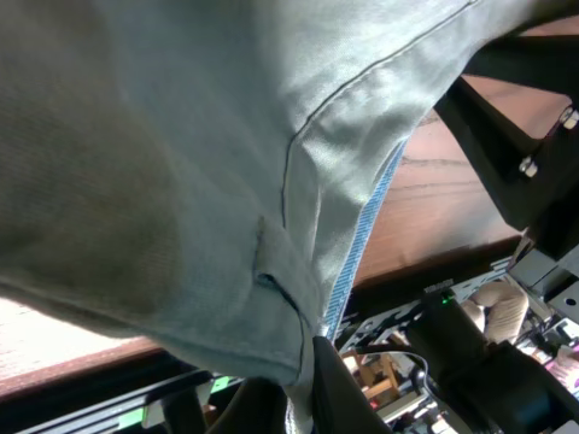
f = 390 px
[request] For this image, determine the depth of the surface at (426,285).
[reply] ~37.6 cm
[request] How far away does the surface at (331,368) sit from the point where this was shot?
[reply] ~7.5 cm
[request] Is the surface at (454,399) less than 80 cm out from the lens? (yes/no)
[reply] yes
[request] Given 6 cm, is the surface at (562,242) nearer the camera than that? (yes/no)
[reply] no
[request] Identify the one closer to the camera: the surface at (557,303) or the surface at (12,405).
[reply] the surface at (557,303)
